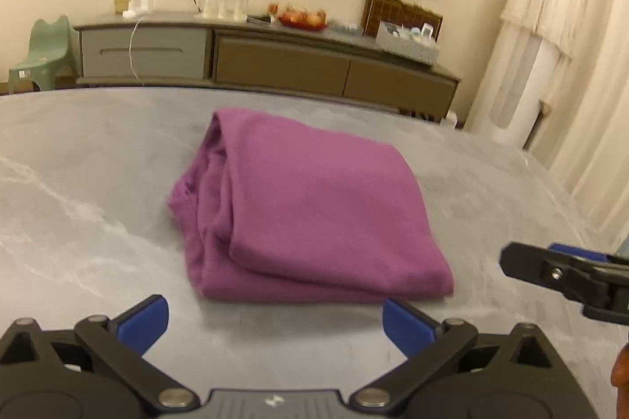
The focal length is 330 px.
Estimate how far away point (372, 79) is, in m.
1.336
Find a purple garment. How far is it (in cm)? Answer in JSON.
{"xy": [286, 211], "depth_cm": 22.9}
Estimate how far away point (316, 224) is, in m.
0.229
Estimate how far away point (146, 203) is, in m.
0.289
